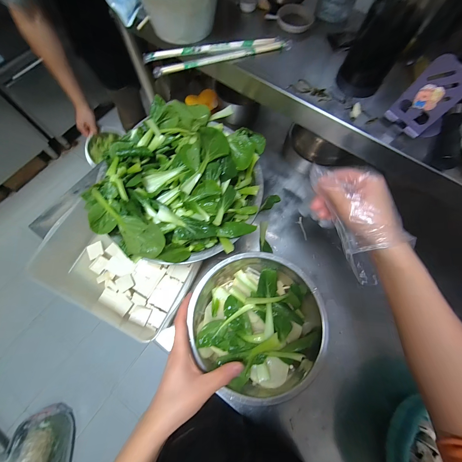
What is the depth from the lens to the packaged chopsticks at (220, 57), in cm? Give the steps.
Edge pixels: (152, 74), (288, 43)
Actual span across the line of sight ≈ 24.5 cm
Span in the image = √((288 - 152)² + (74 - 43)²) = 139 px
Focal length ≈ 220 px
Distance = focal length × actual span / span in the image = 220 × 24.5 / 139 = 38.8 cm
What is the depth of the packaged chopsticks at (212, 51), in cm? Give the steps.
Edge pixels: (143, 58), (281, 40)
Actual span across the line of sight ≈ 25.2 cm
Span in the image = √((281 - 143)² + (58 - 40)²) = 139 px
Distance = focal length × actual span / span in the image = 220 × 25.2 / 139 = 39.9 cm
